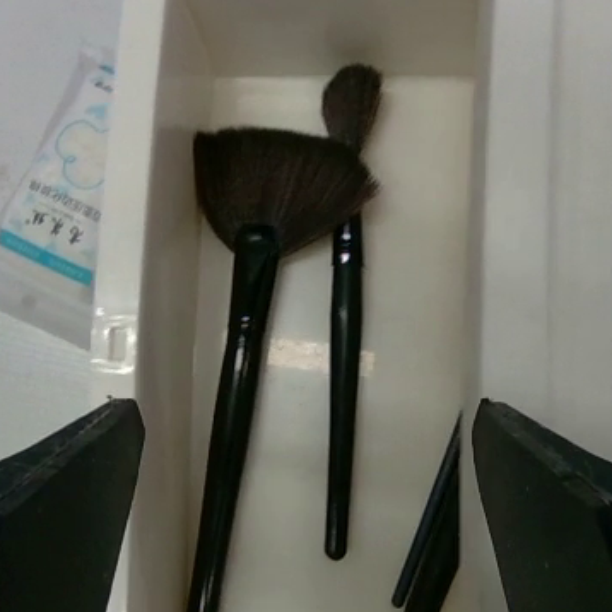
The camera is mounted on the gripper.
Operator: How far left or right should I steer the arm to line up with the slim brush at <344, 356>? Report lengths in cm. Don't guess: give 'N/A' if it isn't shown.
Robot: Best guess: 1.4 centimetres to the right.
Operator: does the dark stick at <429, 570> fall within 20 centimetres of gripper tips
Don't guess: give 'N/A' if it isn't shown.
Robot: yes
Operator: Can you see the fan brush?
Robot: yes
